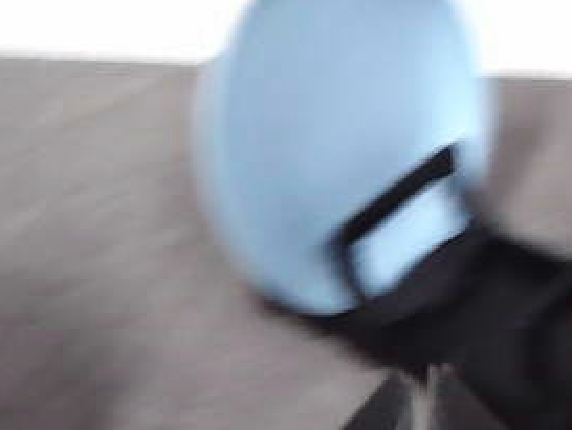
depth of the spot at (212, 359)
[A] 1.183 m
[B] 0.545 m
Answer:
B
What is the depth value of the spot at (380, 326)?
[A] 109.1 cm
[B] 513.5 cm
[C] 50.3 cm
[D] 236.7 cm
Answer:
C
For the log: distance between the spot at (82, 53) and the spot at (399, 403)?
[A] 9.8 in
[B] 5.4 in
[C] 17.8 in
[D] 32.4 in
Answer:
D
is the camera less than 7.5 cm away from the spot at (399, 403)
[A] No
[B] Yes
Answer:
A
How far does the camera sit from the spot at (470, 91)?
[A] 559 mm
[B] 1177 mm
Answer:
A
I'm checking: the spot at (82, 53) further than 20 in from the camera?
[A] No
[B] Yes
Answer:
B
